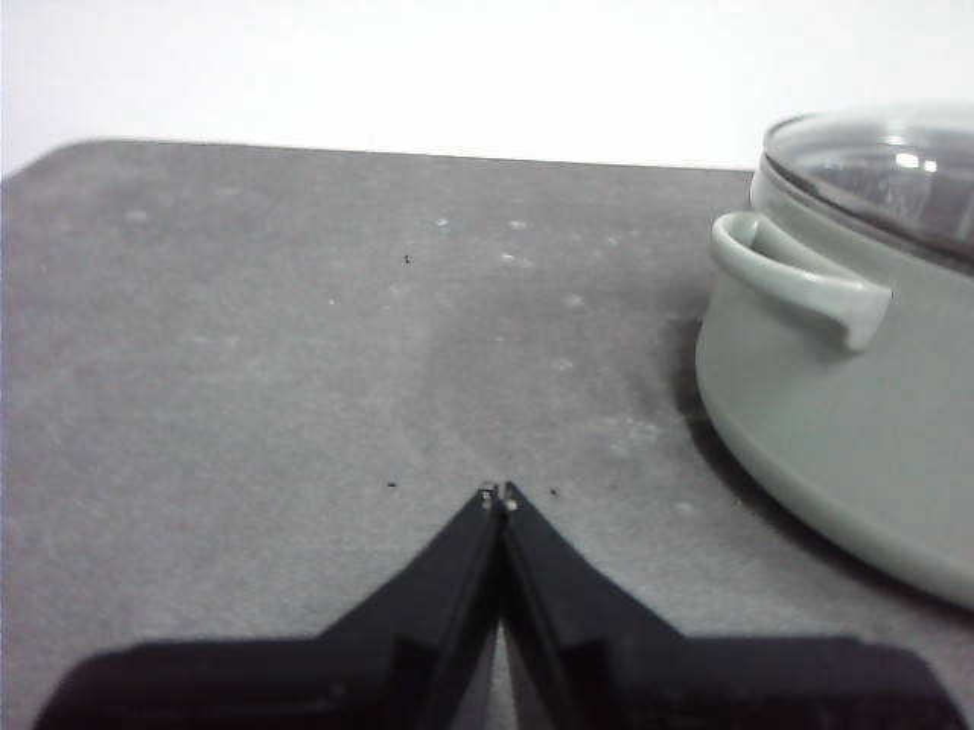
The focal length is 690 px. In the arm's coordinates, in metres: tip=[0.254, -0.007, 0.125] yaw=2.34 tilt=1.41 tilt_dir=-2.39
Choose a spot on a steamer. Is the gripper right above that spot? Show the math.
Steamer: at (853, 441)
Spot straight below the gripper: below the image
Error right in the image ≈ 0.135 m
Error up in the image ≈ 0.103 m
Image right, in the arm's axes = (cos(yaw), sin(yaw)) = (cos(2.34), sin(2.34)) = (-0.696, 0.718)
Image up, in the arm's axes = (-sin(yaw), cos(yaw)) = (-0.718, -0.696)
Move = error right · image right + error up · image up = 0.135 · (-0.696, 0.718) + 0.103 · (-0.718, -0.696) = (-0.168, 0.025) m
New position = tip + move = (0.254, -0.007) + (-0.168, 0.025) = (0.086, 0.018) m
Length of the move = √((-0.168)² + 0.025²) = 0.170 m
Lined up (within 0.02 m)? 0.170 ≥ 0.02, so no
